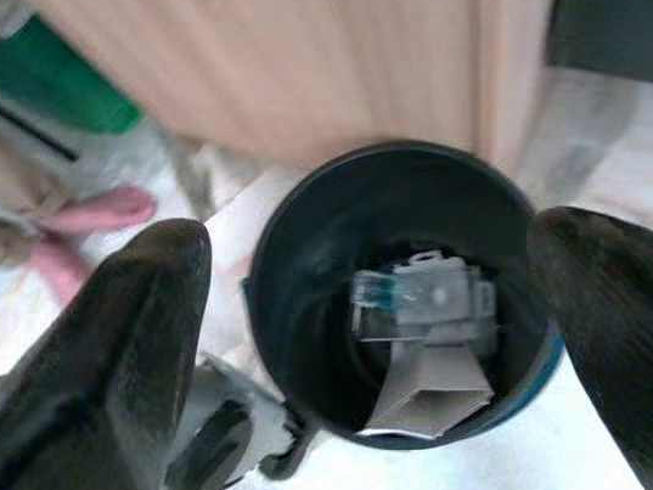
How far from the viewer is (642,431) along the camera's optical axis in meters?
0.072

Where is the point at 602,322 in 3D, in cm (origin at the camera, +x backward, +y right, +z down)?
(-7.8, 4.3, 1.2)

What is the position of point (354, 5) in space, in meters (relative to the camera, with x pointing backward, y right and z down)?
(-0.348, 0.019, -0.173)

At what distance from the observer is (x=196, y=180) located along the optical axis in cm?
95.6

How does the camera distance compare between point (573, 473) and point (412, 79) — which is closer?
point (412, 79)

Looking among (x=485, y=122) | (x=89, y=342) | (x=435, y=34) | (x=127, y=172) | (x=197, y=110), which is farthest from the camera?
(x=127, y=172)

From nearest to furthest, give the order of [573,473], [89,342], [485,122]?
[89,342] → [485,122] → [573,473]

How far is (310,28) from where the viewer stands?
15.68 inches

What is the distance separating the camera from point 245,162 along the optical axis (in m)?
0.930

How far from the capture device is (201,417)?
36.0 cm

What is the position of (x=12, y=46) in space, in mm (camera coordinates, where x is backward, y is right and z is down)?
(-830, -541, -341)

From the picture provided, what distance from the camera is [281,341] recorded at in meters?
0.528

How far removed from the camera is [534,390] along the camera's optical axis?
432 millimetres

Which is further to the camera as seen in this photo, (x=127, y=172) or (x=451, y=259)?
(x=127, y=172)

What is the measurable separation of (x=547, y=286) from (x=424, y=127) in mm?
405

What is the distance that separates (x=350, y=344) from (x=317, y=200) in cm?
20.2

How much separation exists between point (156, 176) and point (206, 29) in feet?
1.856

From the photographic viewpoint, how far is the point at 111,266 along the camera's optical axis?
0.071m

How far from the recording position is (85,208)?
2.961 ft

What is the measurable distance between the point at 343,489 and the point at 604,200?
1.906 feet

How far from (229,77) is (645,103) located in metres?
0.687

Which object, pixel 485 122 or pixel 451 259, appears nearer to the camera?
pixel 485 122
